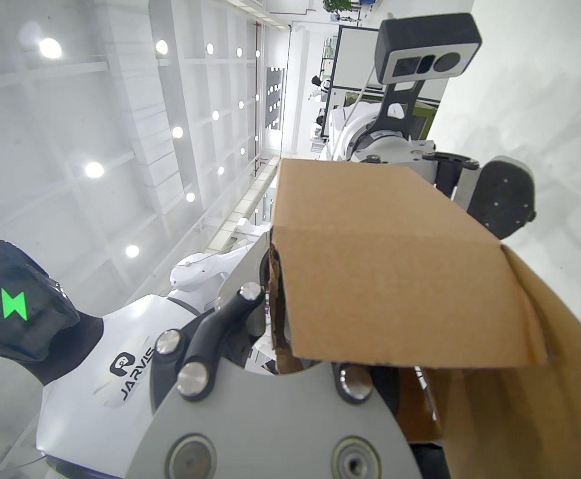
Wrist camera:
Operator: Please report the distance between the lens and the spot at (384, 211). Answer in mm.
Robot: 84 mm
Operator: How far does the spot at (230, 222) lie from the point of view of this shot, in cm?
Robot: 599.3 cm
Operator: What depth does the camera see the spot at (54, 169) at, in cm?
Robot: 257.7 cm
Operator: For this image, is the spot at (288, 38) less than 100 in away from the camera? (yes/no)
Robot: No
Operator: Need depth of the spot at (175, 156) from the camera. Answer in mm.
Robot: 4638 mm
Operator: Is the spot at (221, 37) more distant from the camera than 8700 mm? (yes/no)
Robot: No
